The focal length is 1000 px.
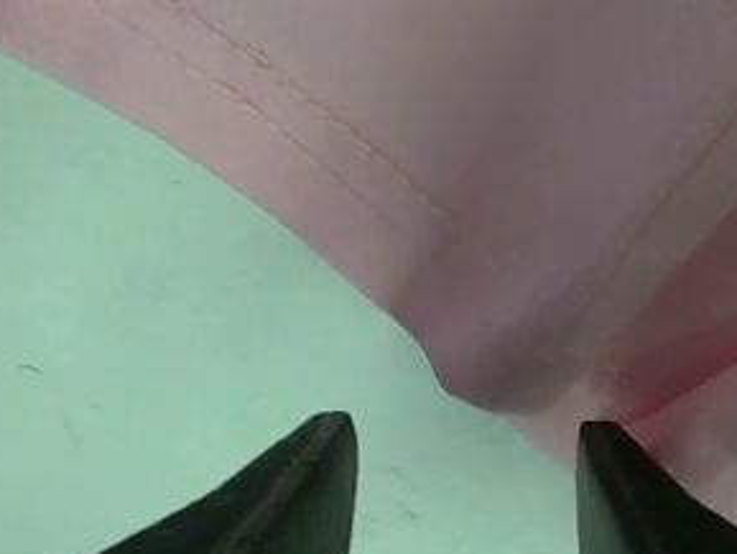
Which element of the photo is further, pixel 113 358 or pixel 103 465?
pixel 103 465

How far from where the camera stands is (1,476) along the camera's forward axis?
9.64 inches

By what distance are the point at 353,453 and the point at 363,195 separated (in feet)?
0.147

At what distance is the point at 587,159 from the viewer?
0.414 ft

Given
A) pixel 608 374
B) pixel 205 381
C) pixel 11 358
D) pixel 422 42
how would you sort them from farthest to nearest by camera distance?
1. pixel 11 358
2. pixel 205 381
3. pixel 608 374
4. pixel 422 42

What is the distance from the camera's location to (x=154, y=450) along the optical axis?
0.215 meters

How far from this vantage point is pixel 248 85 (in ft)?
0.443

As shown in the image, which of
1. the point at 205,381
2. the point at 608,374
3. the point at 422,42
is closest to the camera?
the point at 422,42

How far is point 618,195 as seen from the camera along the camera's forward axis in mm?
126

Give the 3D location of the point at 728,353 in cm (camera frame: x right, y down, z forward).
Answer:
(5.3, 1.1, 14.2)

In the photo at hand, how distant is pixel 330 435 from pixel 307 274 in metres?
0.038

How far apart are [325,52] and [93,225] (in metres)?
0.069

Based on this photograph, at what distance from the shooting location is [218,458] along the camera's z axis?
208 mm

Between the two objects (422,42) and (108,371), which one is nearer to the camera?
(422,42)

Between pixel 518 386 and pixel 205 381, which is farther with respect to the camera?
pixel 205 381

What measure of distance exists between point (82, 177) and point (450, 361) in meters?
0.073

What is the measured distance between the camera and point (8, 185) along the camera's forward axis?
185 millimetres

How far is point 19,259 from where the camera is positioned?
0.196m

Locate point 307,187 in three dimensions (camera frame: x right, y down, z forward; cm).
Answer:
(-0.8, -1.2, 14.2)

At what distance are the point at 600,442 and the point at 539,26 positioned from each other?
54 mm

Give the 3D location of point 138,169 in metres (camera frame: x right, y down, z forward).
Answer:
(-0.037, -0.017, 0.171)

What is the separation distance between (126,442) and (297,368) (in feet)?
0.179

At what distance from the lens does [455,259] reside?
141mm
